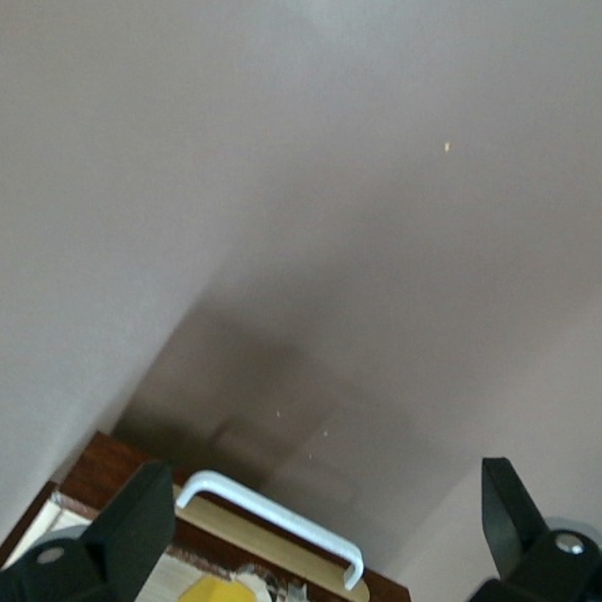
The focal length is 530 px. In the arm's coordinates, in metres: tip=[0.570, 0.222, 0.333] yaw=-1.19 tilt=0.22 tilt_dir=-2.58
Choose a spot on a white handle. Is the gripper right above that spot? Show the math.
White handle: at (215, 483)
Going straight down, the gripper lands at: (331, 225)
Gap right in the picture ≈ -0.092 m
Gap up in the picture ≈ -0.165 m
Picture right, in the arm's axes = (cos(yaw), sin(yaw)) = (cos(-1.19), sin(-1.19)) = (0.372, -0.928)
Picture up, in the arm's axes = (-sin(yaw), cos(yaw)) = (0.928, 0.372)
Move = gap right · picture right + gap up · picture up = -0.092 · (0.372, -0.928) + (-0.165) · (0.928, 0.372) = (-0.187, 0.024) m
Target = tip + move = (0.570, 0.222) + (-0.187, 0.024) = (0.383, 0.246) m
Length of the move = √((-0.187)² + 0.024²) = 0.189 m
Lined up (within 0.02 m)? 0.189 ≥ 0.02, so no
